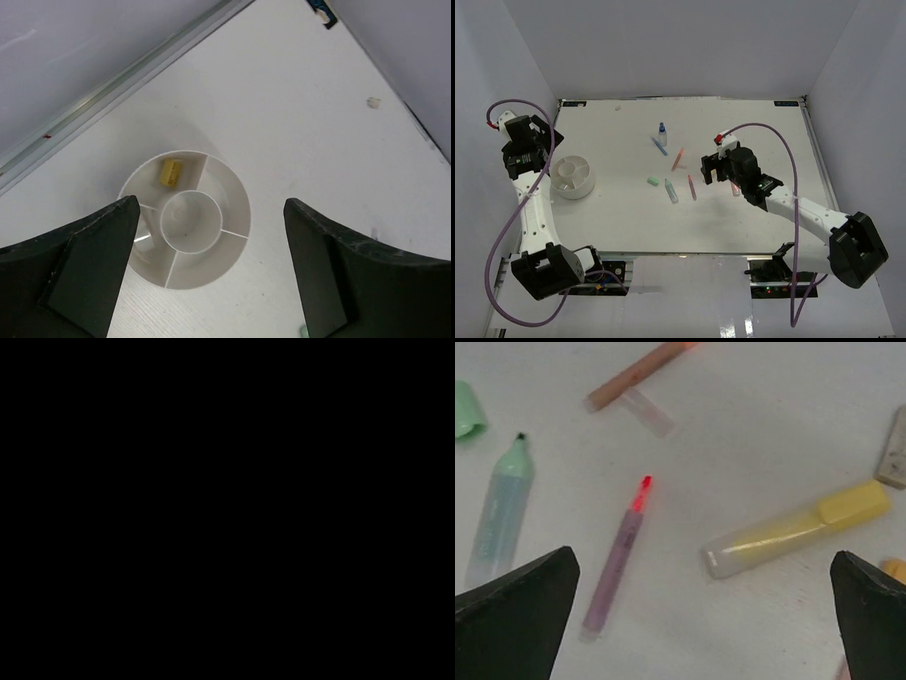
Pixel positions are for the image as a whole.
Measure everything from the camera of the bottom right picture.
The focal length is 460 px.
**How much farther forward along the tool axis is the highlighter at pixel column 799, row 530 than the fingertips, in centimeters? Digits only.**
8.6

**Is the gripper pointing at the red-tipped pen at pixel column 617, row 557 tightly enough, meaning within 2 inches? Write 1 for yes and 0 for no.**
0

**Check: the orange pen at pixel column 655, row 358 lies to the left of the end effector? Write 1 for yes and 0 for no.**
1

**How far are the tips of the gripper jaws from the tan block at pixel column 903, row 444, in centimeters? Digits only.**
19.7

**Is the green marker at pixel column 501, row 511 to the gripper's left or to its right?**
left

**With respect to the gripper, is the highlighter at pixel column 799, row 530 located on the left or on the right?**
right

